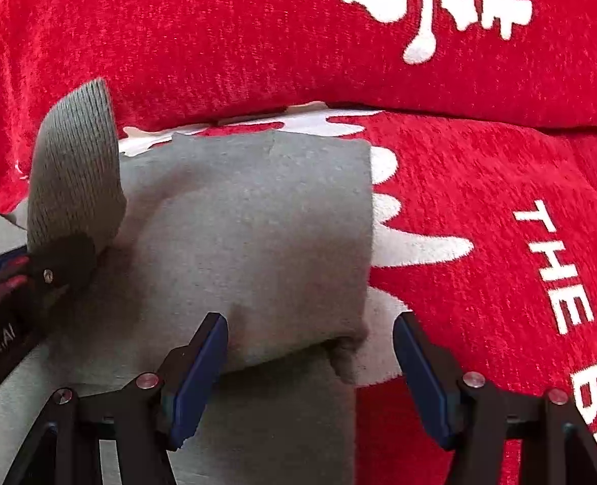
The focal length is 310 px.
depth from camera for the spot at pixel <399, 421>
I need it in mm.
about 113 millimetres
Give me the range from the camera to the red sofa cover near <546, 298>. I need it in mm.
about 135 millimetres
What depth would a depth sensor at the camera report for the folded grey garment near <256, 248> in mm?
about 162 millimetres
